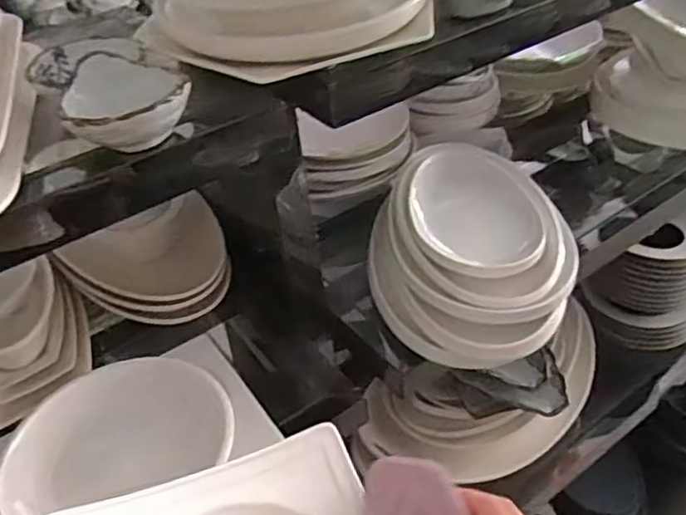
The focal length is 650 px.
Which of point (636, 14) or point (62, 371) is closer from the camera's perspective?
point (62, 371)

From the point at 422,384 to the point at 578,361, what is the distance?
301 mm

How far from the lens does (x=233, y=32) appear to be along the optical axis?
70.8 centimetres

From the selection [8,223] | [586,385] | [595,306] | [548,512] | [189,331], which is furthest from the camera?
[548,512]

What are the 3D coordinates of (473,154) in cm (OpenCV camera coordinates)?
(19.7, -15.4, 97.3)

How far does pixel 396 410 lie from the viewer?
1.072 meters

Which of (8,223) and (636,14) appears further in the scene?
(636,14)

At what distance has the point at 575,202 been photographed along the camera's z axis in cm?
166.8

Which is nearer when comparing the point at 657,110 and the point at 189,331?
the point at 189,331

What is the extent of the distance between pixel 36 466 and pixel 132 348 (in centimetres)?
30.4

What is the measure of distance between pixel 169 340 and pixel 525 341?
51.4cm

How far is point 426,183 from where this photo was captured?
0.921 meters

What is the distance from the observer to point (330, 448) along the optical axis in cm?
46.8

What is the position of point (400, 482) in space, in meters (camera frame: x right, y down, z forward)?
(0.038, 0.146, 0.420)

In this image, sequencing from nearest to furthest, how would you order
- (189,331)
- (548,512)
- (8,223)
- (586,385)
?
1. (8,223)
2. (189,331)
3. (586,385)
4. (548,512)

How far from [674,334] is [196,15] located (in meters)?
1.047

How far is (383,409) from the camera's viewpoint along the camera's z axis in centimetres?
108.6

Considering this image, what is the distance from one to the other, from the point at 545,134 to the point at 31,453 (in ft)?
4.013

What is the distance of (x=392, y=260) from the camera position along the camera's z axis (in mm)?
866

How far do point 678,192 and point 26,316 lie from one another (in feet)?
3.605

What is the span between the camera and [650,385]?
4.852 feet

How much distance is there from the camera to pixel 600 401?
1.453 metres

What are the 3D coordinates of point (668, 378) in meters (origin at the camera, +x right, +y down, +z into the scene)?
(0.746, 0.277, 1.482)
